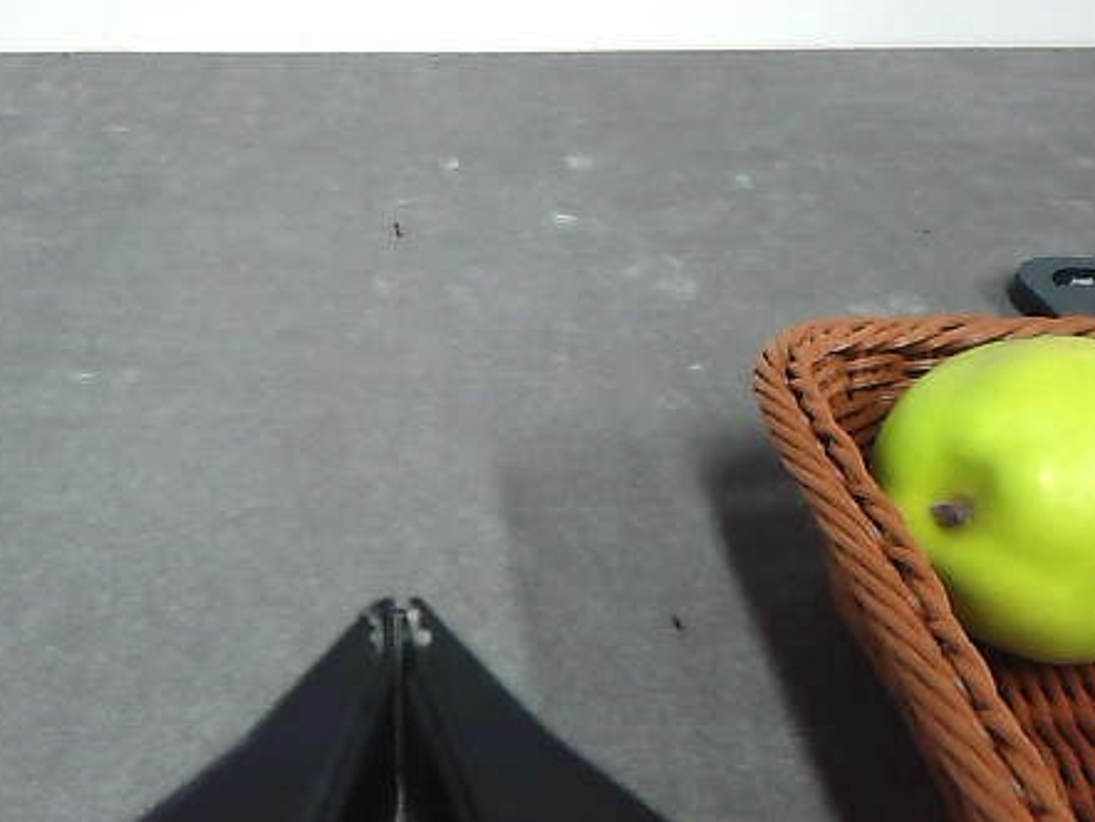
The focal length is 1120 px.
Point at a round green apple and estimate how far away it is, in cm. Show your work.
Position in the image: (1026, 456)
Opposite edges: (1023, 340), (1023, 654)
Span in pixels = 654 - 340 = 314 px
Actual span ≈ 6.9 cm
Depth = focal length * actual span / span in pixels = 1120 * 6.9 / 314 = 24.6 cm
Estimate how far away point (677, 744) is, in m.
0.264
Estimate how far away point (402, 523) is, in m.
0.332
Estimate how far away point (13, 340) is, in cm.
42.0
